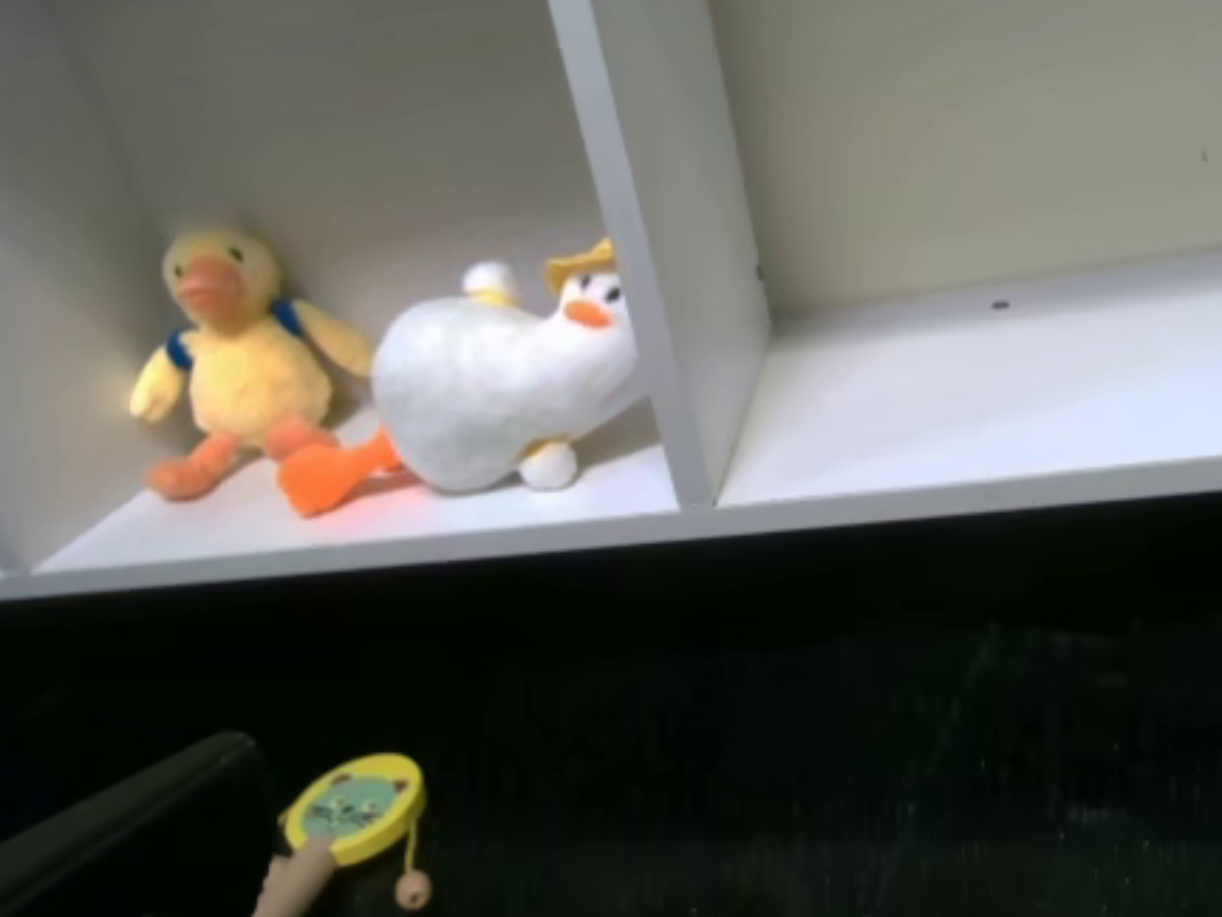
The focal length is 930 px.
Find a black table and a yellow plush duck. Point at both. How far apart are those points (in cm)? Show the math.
Black table: at (1090, 663), depth ≈ 31.9 cm
Yellow plush duck: at (233, 355), depth ≈ 42.2 cm
Difference in the image plane ≈ 37.2 cm
Depth difference = 42.2 - 31.9 = 10.3 cm
Straight-line distance = sqrt(difference in the image plane^2 + depth difference^2) = sqrt(37.2^2 + 10.3^2) = 38.6 cm
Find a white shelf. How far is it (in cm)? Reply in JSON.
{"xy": [1172, 355], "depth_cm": 35.6}
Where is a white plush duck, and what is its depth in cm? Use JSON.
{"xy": [502, 383], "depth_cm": 33.8}
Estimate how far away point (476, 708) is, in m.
0.37
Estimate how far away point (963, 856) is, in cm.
26.8
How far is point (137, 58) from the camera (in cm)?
43.0
